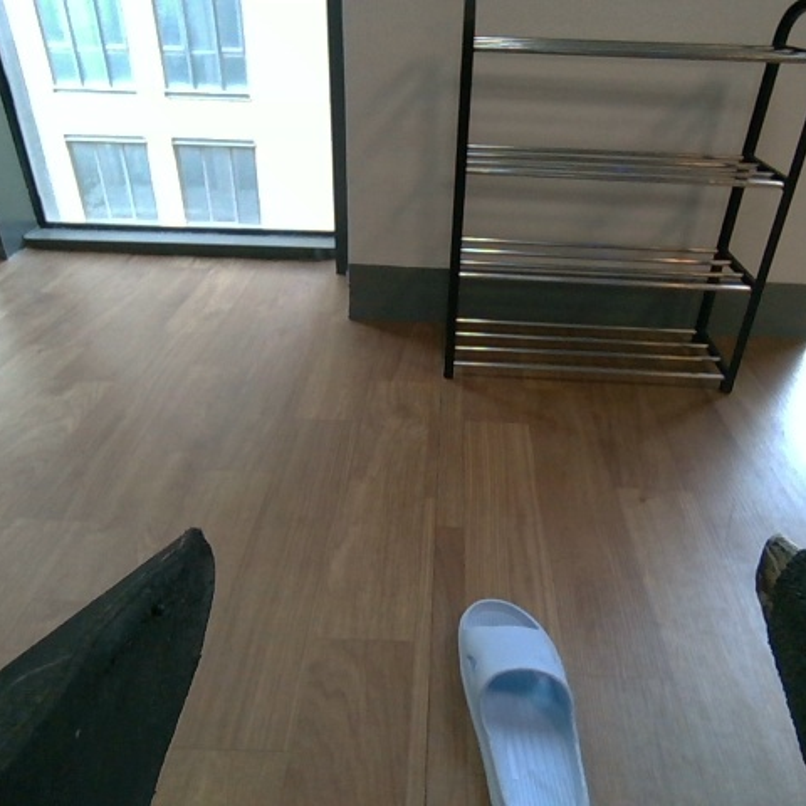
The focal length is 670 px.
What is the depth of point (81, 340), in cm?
127.8
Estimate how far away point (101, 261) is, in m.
1.661
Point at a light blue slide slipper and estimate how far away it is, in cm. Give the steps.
Location: (518, 696)
Opposite edges: (472, 717), (570, 693)
Size in pixels = √((570 − 472)² + (717 − 693)²) = 101 px
Actual size ≈ 9.1 cm
Depth = focal length × actual size ÷ size in pixels = 670 × 9.1 ÷ 101 = 60.4 cm
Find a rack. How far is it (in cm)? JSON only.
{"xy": [518, 348], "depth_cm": 126.8}
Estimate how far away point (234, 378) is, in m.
1.156
